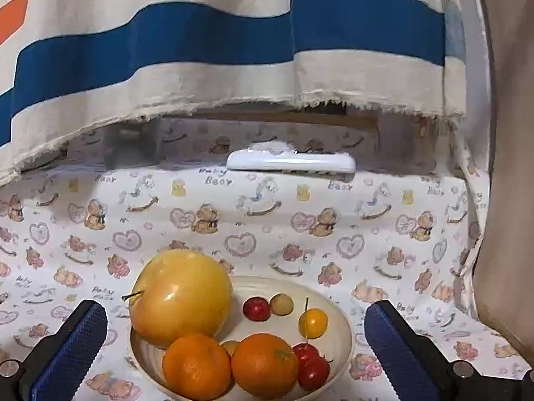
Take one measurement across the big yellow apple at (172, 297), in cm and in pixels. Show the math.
True size ≈ 8.5 cm
Edge pixels: (129, 307), (231, 284)
Size in the image = √((231 − 129)² + (307 − 284)²) = 105 px
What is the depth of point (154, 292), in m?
0.227
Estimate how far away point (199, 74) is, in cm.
27.6
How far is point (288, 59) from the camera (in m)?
0.327
